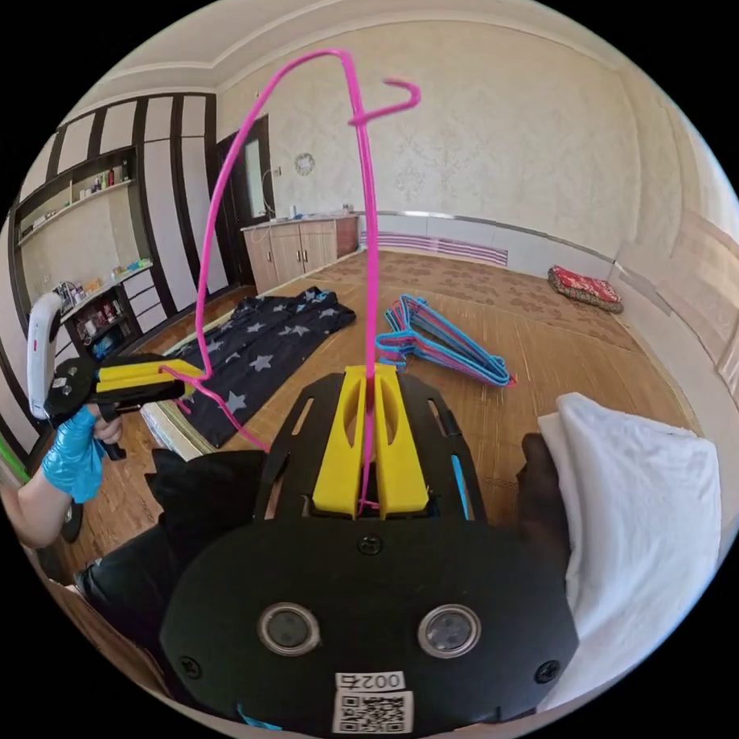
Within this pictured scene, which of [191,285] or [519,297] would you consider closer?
[519,297]

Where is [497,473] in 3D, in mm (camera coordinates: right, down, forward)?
(224, 182, 332)

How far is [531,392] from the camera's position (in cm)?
48.3

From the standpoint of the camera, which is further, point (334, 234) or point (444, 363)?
point (334, 234)

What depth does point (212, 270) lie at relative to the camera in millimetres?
2430

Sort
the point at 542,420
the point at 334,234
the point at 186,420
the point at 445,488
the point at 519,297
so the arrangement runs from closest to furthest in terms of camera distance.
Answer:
the point at 445,488 < the point at 542,420 < the point at 186,420 < the point at 519,297 < the point at 334,234

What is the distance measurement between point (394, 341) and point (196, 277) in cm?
306.8

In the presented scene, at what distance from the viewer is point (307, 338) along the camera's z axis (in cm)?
65.6

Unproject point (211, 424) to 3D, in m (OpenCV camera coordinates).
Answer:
(-0.339, 0.117, 0.403)

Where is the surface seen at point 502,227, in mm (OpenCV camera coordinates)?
(1031, -1092, 1352)

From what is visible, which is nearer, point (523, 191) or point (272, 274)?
point (523, 191)

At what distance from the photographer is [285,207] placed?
194.3cm

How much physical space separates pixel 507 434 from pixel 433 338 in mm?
368

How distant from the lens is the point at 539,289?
1.186 m

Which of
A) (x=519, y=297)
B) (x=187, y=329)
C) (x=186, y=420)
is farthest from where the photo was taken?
(x=187, y=329)

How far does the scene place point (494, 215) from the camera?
1.329m

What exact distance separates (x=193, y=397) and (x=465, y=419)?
0.639 m

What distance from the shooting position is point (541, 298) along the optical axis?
3.402 feet

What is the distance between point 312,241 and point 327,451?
197.6 centimetres

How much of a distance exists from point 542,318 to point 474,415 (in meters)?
0.759

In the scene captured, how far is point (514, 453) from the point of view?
35.9 centimetres

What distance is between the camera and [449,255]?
1646 millimetres

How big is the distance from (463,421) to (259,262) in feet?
7.786
